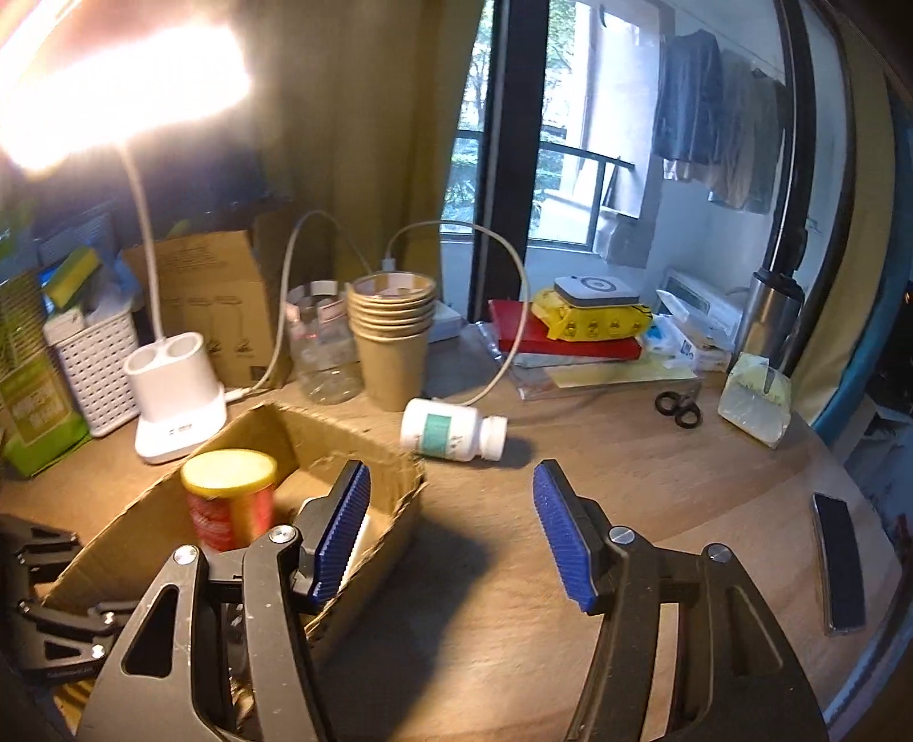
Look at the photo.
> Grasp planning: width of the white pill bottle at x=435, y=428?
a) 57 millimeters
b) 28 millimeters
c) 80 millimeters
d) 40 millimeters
d)
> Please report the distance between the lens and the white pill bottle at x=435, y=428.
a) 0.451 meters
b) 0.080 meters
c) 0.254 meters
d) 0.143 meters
c)
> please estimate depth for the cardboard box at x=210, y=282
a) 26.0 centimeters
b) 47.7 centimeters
a)
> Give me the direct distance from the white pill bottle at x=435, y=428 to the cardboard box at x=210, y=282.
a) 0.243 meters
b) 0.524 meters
a)
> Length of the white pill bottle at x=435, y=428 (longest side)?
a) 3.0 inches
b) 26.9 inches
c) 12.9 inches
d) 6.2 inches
a)
